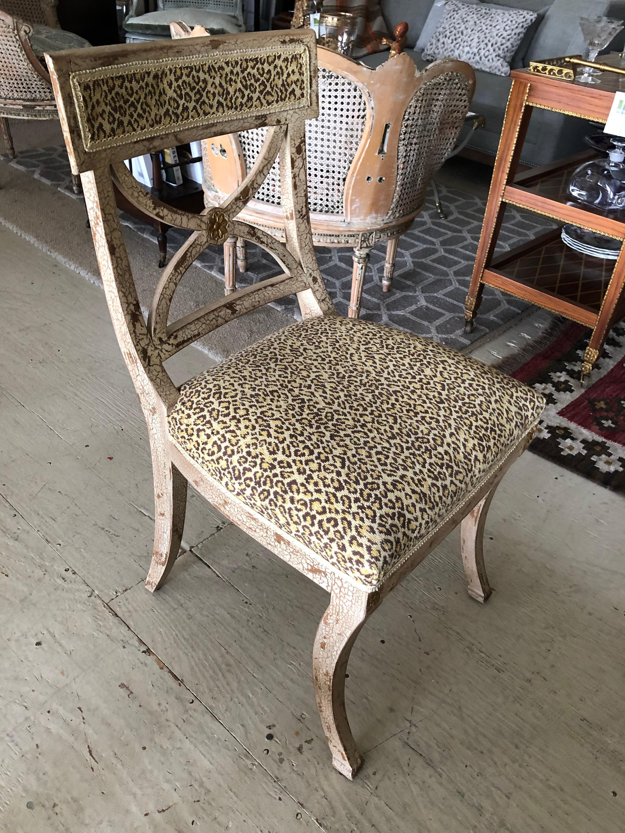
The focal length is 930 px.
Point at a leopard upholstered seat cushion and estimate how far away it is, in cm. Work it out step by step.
Location: (352, 436)
Endpoints: (172, 429), (518, 439)
Size in pixels = sqrt((518 - 172)^2 + (439 - 429)^2) = 346 px
Real size ≈ 55.6 cm
Depth = focal length * real size / size in pixels = 930 * 55.6 / 346 = 149.4 cm
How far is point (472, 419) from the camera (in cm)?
153.9
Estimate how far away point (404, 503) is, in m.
1.388
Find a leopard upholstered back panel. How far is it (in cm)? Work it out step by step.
Location: (181, 90)
Endpoints: (61, 110), (316, 67)
Size in pixels = sqrt((316 - 61)^2 + (110 - 67)^2) = 259 px
Real size ≈ 39.8 cm
Depth = focal length * real size / size in pixels = 930 * 39.8 / 259 = 142.9 cm
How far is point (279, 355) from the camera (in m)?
1.619
